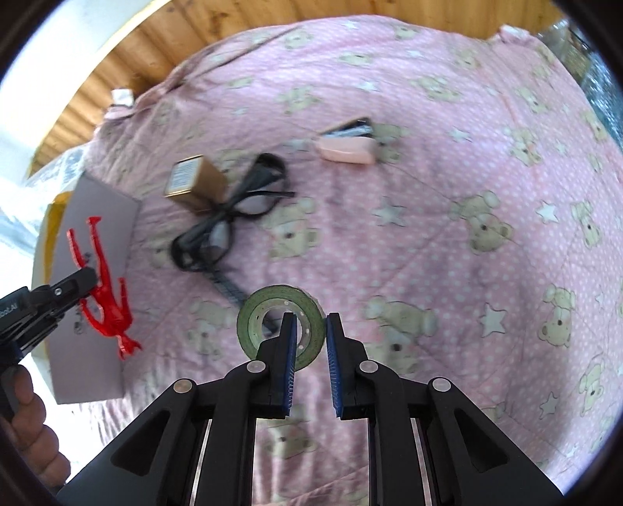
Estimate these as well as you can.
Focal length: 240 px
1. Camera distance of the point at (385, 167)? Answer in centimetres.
20.4
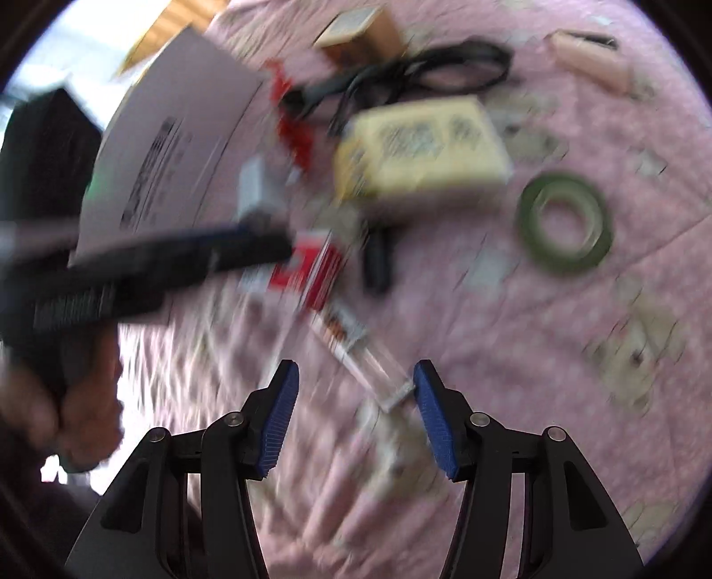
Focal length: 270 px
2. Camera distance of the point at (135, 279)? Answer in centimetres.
7.0
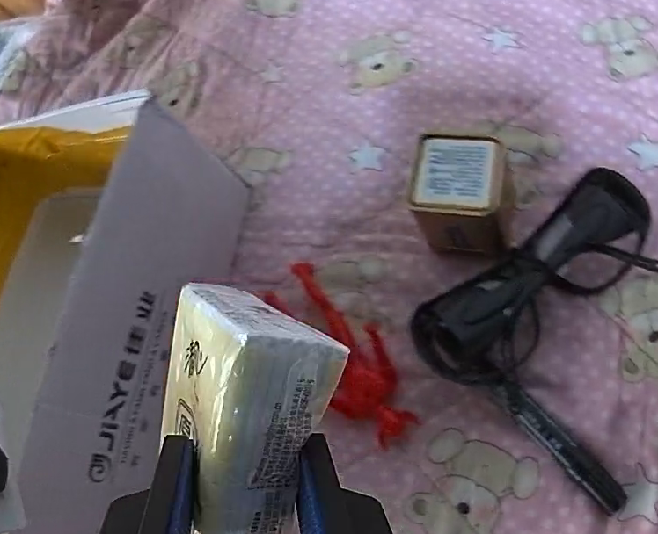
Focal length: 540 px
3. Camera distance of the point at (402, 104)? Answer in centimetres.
35.0
